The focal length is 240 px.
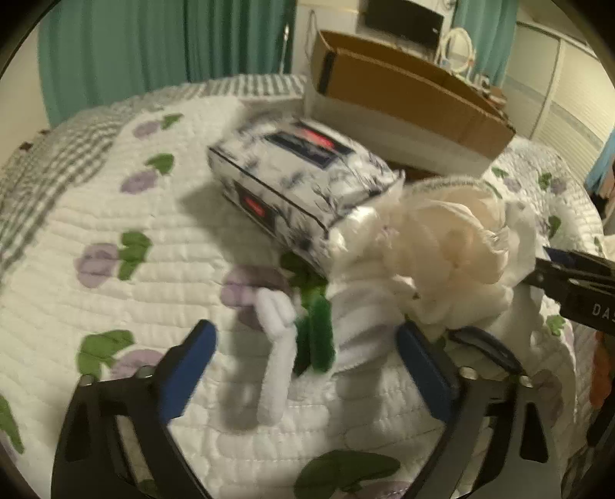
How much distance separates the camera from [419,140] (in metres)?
0.175

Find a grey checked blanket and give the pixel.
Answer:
(46,165)

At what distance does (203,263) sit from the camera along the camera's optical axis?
14.4 centimetres

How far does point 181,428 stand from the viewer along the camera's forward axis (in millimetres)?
85

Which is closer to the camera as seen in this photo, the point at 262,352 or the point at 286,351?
the point at 286,351

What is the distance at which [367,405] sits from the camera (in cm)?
10.1

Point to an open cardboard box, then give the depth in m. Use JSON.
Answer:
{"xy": [404, 104], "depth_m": 0.146}

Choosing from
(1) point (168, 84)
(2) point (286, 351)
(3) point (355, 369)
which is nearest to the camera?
(2) point (286, 351)

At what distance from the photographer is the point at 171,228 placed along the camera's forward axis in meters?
0.154

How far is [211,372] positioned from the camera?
0.108 metres

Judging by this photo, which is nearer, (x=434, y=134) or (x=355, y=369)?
(x=355, y=369)

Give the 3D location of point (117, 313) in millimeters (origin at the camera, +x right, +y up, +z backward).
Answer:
(-118, -35, -111)

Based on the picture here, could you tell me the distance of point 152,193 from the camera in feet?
0.565

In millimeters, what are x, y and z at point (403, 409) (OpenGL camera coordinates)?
(51, -79, -98)

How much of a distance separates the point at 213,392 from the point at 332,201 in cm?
11.6

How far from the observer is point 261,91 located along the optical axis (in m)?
0.328

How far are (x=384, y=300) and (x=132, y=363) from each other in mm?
143

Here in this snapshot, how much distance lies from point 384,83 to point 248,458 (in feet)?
0.811

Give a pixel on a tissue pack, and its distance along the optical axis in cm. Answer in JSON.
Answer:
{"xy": [300, 180], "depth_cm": 12.2}

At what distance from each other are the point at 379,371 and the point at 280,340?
60mm
